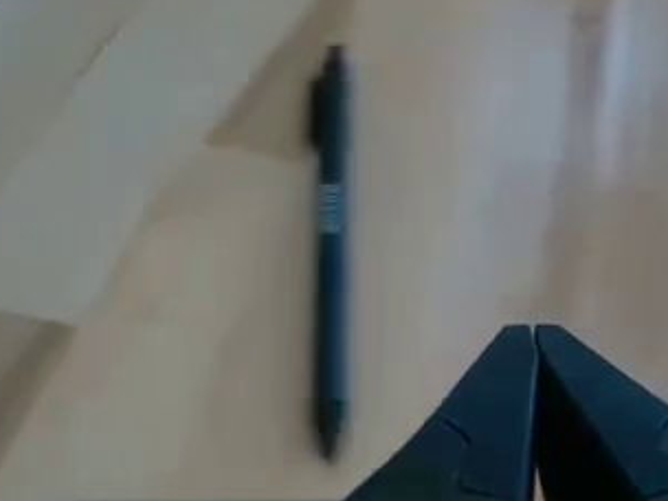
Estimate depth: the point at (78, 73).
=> 26.0 centimetres
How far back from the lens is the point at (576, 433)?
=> 7.4 centimetres
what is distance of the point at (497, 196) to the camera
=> 22.2 centimetres
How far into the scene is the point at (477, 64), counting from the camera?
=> 25.5 centimetres
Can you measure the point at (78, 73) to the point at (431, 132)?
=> 12.2 centimetres
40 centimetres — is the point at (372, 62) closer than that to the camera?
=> yes
